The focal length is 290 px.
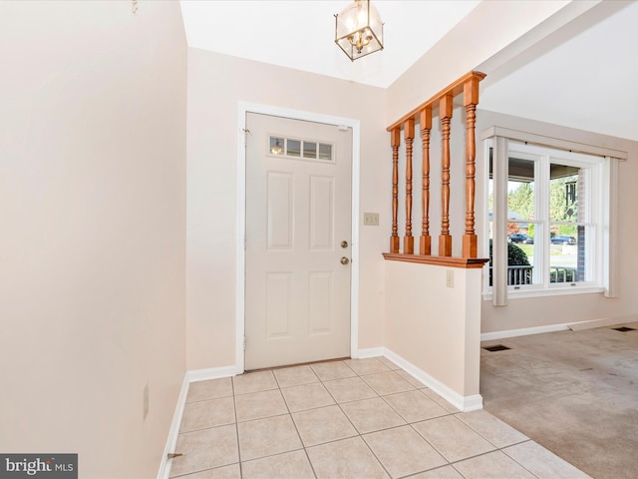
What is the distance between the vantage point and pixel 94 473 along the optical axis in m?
0.73

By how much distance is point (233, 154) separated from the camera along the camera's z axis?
245cm

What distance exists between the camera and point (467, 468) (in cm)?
143

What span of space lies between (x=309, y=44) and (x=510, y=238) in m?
3.20

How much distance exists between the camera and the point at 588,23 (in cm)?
204

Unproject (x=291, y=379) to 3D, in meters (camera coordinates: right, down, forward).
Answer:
(-0.22, 1.12, 2.35)

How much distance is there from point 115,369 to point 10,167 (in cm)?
64

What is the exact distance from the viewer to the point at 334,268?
2.76m

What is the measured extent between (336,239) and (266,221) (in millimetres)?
672

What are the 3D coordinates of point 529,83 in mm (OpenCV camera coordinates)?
(2013, -1490, 2805)

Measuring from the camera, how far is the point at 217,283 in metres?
2.40

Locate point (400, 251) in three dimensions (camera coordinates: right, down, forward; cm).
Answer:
(80, 12, 290)

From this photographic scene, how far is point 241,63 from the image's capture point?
247 centimetres

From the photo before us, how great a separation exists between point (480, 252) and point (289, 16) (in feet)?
9.86

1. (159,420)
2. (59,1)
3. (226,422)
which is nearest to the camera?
(59,1)

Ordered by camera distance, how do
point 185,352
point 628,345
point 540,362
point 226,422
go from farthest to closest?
point 628,345 → point 540,362 → point 185,352 → point 226,422

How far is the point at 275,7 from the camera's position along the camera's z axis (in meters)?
1.96

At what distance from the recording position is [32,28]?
52cm

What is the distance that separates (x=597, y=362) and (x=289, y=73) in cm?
387

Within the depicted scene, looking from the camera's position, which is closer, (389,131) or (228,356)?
(228,356)

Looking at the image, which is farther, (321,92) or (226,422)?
(321,92)

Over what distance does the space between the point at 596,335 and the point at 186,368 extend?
459 cm
